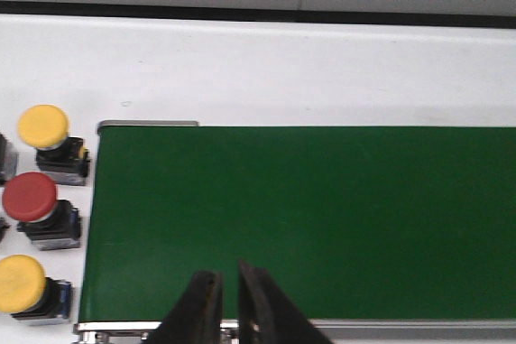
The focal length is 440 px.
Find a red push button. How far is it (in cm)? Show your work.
Location: (30, 194)
Endpoints: (3, 197), (56, 197)
Size in pixels = 56 - 3 = 53 px
Physical size ≈ 3.6 cm
Distance = focal length * physical size / size in pixels = 440 * 3.6 / 53 = 29.9 cm
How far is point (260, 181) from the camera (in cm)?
32.8
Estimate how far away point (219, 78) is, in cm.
45.9
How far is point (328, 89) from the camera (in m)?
0.457
